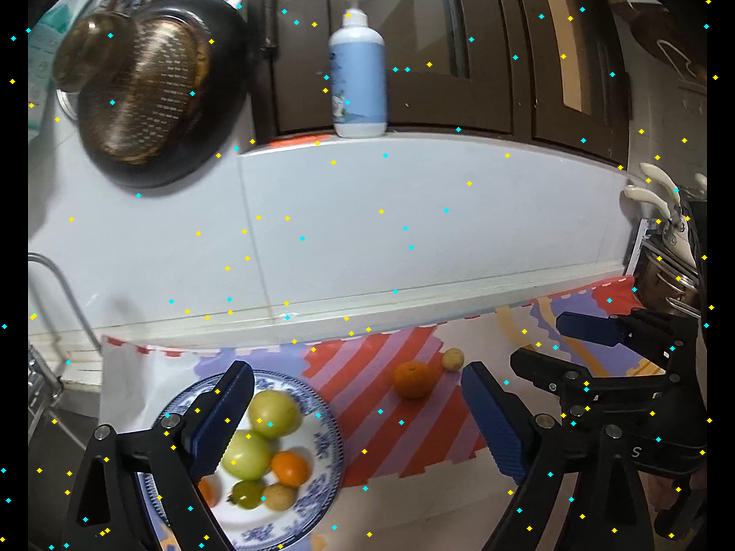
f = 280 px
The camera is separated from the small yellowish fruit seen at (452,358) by 298 millimetres.
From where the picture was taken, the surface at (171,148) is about 193 millimetres away.
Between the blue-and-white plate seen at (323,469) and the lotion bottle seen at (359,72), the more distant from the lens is the lotion bottle.
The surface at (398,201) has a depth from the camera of 301 millimetres.
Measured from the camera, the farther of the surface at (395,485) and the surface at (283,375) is the surface at (283,375).
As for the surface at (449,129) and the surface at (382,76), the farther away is the surface at (449,129).
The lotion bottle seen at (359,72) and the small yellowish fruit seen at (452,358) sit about 329 millimetres from each other.
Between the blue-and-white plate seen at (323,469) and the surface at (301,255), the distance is 227 millimetres.
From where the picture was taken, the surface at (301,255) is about 311 millimetres away.
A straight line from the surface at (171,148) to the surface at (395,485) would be 370 millimetres long.
